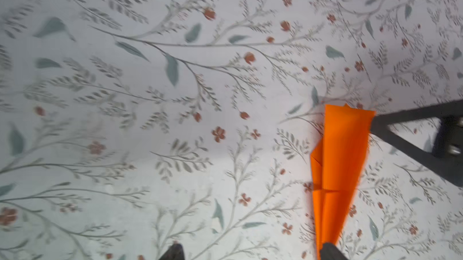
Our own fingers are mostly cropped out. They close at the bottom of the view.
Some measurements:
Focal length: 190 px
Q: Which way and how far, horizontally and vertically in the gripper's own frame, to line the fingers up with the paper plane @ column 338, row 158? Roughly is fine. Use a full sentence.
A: Aligning the claw with the paper plane @ column 338, row 158 in the gripper frame takes 11 cm right and 4 cm down.
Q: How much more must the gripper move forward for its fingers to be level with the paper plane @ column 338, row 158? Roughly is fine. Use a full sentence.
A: The along-axis distance from the fingertips to the paper plane works out to 15 cm.
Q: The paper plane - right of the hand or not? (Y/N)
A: Y
